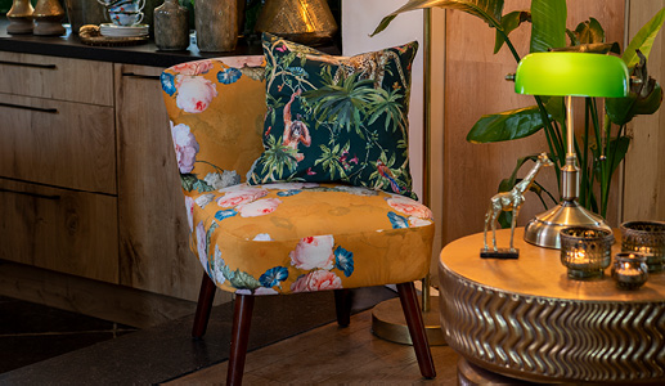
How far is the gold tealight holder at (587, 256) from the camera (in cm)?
206.8
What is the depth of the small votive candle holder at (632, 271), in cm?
201.6
